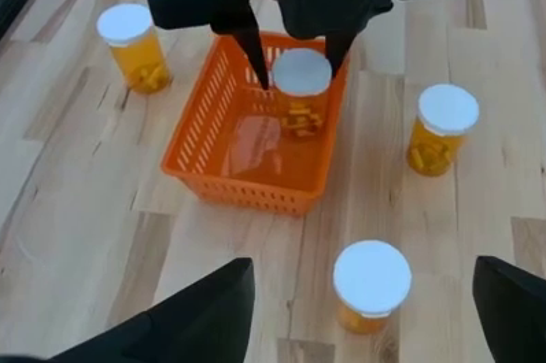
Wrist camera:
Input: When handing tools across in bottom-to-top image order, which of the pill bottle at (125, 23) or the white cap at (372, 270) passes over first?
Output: the white cap
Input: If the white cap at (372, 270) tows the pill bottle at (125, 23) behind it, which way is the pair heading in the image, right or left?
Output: right
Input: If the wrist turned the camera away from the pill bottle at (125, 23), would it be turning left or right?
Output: right
